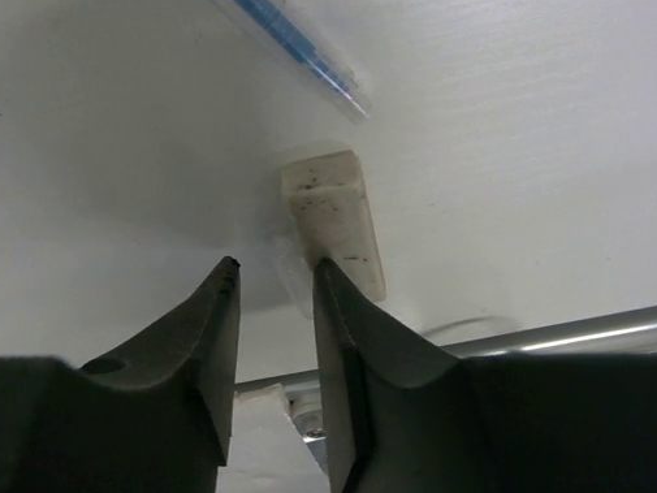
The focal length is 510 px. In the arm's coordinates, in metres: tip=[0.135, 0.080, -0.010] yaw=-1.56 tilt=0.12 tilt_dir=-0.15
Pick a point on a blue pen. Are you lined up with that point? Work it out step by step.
Blue pen: pixel (263, 9)
Where the gripper would land: (274, 243)
Offset right in the image ≈ -0.001 m
Offset up in the image ≈ 0.076 m
Image right, in the arm's axes = (cos(yaw), sin(yaw)) = (cos(-1.56), sin(-1.56)) = (0.011, -1.000)
Image up, in the arm's axes = (-sin(yaw), cos(yaw)) = (1.000, 0.011)
Move = offset right · image right + offset up · image up = -0.001 · (0.011, -1.000) + 0.076 · (1.000, 0.011) = (0.076, 0.002) m
Goal = tip + move = (0.135, 0.080) + (0.076, 0.002) = (0.211, 0.082) m
Length of the move = √(0.076² + 0.002²) = 0.076 m
Lined up (within 0.02 m)? 0.076 ≥ 0.02, so no
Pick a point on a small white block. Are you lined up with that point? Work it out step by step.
Small white block: pixel (335, 213)
Where the gripper would land: (274, 243)
Offset right in the image ≈ 0.015 m
Offset up in the image ≈ 0.025 m
Image right, in the arm's axes = (cos(yaw), sin(yaw)) = (cos(-1.56), sin(-1.56)) = (0.011, -1.000)
Image up, in the arm's axes = (-sin(yaw), cos(yaw)) = (1.000, 0.011)
Move = offset right · image right + offset up · image up = 0.015 · (0.011, -1.000) + 0.025 · (1.000, 0.011) = (0.025, -0.015) m
Goal = tip + move = (0.135, 0.080) + (0.025, -0.015) = (0.160, 0.065) m
Length of the move = √(0.025² + (-0.015)²) = 0.029 m
Lined up (within 0.02 m)? 0.029 ≥ 0.02, so no
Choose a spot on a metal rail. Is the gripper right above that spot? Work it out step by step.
Metal rail: pixel (588, 331)
Where the gripper would land: (274, 243)
Offset right in the image ≈ 0.118 m
Offset up in the image ≈ -0.053 m
Image right, in the arm's axes = (cos(yaw), sin(yaw)) = (cos(-1.56), sin(-1.56)) = (0.011, -1.000)
Image up, in the arm's axes = (-sin(yaw), cos(yaw)) = (1.000, 0.011)
Move = offset right · image right + offset up · image up = 0.118 · (0.011, -1.000) + (-0.053) · (1.000, 0.011) = (-0.052, -0.119) m
Goal = tip + move = (0.135, 0.080) + (-0.052, -0.119) = (0.083, -0.039) m
Length of the move = √((-0.052)² + (-0.119)²) = 0.130 m
Lined up (within 0.02 m)? 0.130 ≥ 0.02, so no
